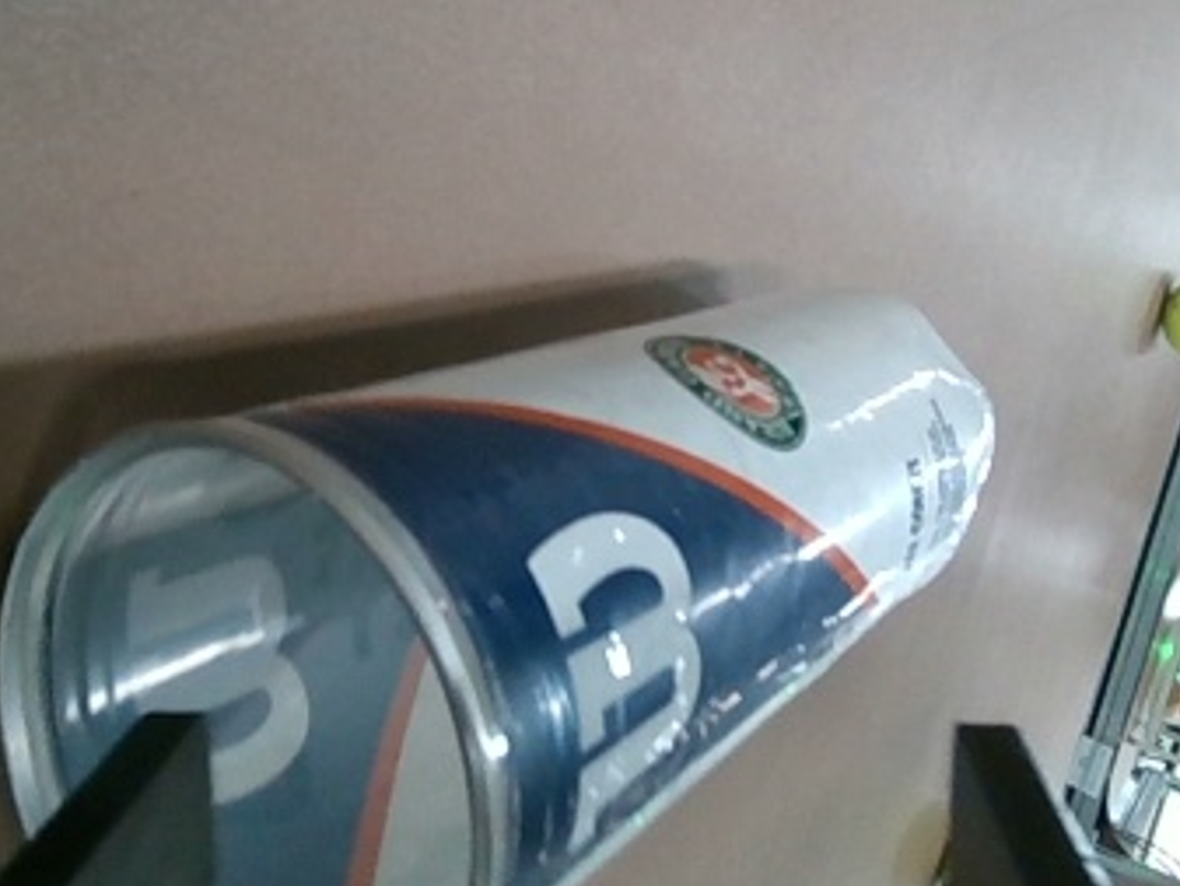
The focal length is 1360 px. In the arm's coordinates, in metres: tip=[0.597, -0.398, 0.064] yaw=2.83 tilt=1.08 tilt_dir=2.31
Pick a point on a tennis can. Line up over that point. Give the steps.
Tennis can: at (519, 646)
Where the gripper would land: (584, 808)
Offset right in the image ≈ -0.002 m
Offset up in the image ≈ 0.026 m
Image right, in the arm's axes = (cos(yaw), sin(yaw)) = (cos(2.83), sin(2.83)) = (-0.952, 0.307)
Image up, in the arm's axes = (-sin(yaw), cos(yaw)) = (-0.307, -0.952)
Move = offset right * image right + offset up * image up = -0.002 * (-0.952, 0.307) + 0.026 * (-0.307, -0.952) = (-0.006, -0.025) m
Target = tip + move = (0.597, -0.398) + (-0.006, -0.025) = (0.591, -0.423) m
Length of the move = sqrt((-0.006)^2 + (-0.025)^2) = 0.026 m
Lined up before the move (within 0.02 m)? 0.026 >= 0.02, so no
